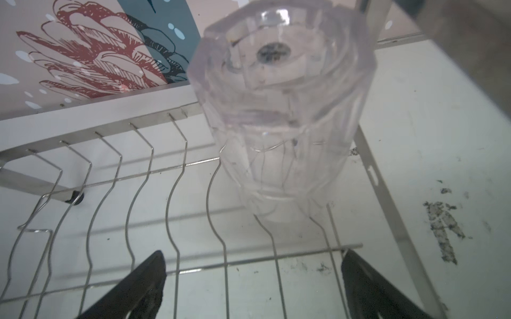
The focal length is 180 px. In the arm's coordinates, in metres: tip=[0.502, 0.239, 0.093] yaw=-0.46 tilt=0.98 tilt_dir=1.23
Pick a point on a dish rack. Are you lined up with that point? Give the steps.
Dish rack: at (153, 197)
Where the gripper would land, going straight down: (268, 260)
Gap right in the image ≈ -0.127 m
Gap up in the image ≈ 0.059 m
Image right, in the arm's axes = (cos(yaw), sin(yaw)) = (cos(-0.46), sin(-0.46)) = (0.896, -0.444)
Image up, in the arm's axes = (-sin(yaw), cos(yaw)) = (0.444, 0.896)
Move = gap right · image right + gap up · image up = -0.127 · (0.896, -0.444) + 0.059 · (0.444, 0.896) = (-0.088, 0.109) m
New position = tip + move = (0.502, 0.239) + (-0.088, 0.109) = (0.414, 0.348) m
Length of the move = √((-0.088)² + 0.109²) = 0.140 m
Lined up (within 0.02 m)? 0.140 ≥ 0.02, so no
